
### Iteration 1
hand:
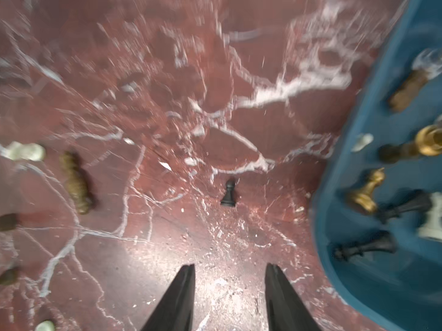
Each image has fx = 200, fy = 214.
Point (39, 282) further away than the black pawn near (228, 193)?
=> yes
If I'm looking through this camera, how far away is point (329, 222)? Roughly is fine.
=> 19 centimetres

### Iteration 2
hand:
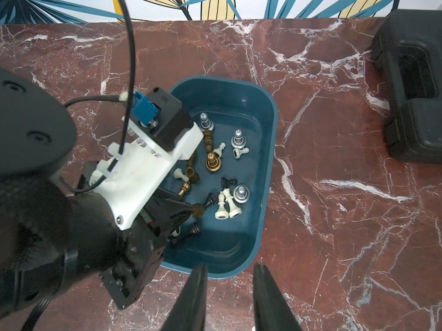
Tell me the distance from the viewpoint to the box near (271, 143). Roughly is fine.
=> 27 centimetres

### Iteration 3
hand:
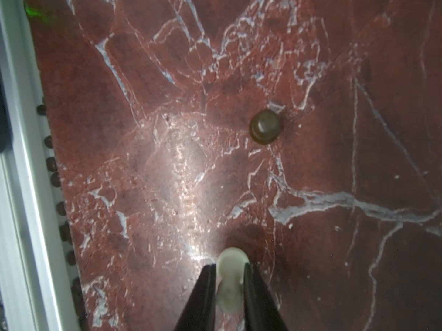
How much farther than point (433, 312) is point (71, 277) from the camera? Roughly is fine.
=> 4 centimetres
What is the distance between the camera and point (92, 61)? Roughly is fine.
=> 12 centimetres
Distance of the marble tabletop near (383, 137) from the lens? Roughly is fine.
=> 9 centimetres
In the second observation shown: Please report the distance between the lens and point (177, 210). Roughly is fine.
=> 20 centimetres

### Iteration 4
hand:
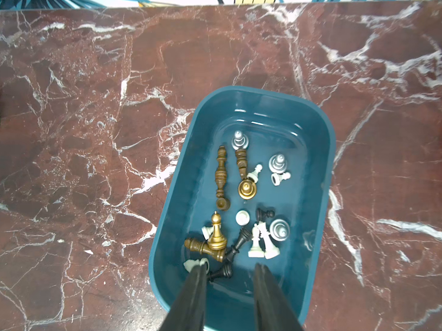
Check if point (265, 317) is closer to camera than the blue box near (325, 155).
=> yes
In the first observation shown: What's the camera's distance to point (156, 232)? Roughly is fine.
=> 22 centimetres
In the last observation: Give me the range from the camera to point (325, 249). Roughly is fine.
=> 26 centimetres
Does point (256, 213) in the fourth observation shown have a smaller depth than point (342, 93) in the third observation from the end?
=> yes
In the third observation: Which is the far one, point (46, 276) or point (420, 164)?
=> point (46, 276)
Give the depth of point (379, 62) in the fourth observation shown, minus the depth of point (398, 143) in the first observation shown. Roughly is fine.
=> 11 centimetres
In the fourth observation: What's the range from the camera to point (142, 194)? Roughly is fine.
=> 31 centimetres
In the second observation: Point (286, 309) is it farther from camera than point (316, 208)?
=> no
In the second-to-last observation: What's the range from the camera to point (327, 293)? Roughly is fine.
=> 11 centimetres
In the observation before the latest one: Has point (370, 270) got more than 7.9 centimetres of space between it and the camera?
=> yes
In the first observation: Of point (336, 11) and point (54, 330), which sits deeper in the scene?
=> point (54, 330)
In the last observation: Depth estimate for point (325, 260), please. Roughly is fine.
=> 26 centimetres
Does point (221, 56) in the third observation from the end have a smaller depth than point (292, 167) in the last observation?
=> no
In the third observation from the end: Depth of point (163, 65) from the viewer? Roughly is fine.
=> 40 centimetres
